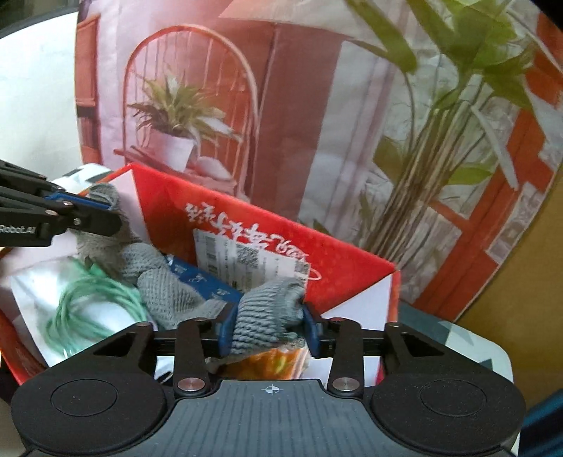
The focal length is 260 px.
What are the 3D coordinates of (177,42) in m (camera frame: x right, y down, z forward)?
(-0.185, -0.411, 0.393)

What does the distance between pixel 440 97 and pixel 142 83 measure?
61.0 centimetres

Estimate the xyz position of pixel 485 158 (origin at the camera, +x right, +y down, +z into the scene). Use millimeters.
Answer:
(321, -127, 275)

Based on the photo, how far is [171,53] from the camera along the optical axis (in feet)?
1.360

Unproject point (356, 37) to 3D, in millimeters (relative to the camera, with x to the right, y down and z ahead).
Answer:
(128, -300, 277)

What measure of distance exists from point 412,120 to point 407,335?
0.355 meters

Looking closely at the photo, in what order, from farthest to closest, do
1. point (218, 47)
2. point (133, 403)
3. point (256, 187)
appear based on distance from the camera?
point (256, 187) → point (218, 47) → point (133, 403)

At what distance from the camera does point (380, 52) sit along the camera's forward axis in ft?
0.904

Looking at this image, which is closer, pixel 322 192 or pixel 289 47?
pixel 289 47

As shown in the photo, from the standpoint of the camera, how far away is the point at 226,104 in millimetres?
438

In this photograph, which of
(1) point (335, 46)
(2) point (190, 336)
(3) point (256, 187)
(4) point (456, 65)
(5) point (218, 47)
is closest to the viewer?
(2) point (190, 336)

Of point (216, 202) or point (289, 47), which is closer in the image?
point (216, 202)

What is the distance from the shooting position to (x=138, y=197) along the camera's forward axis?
29.2cm

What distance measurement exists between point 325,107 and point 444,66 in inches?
8.01

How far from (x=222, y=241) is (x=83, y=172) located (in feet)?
1.598

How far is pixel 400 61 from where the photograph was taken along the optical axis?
0.270m

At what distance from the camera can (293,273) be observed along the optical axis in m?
0.252

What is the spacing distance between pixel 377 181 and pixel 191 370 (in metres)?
0.409

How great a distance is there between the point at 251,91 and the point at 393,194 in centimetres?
29.7

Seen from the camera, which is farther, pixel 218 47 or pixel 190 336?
pixel 218 47

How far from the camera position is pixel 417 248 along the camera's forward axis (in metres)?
0.407

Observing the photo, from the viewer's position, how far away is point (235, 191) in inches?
21.43

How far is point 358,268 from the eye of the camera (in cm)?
22.0
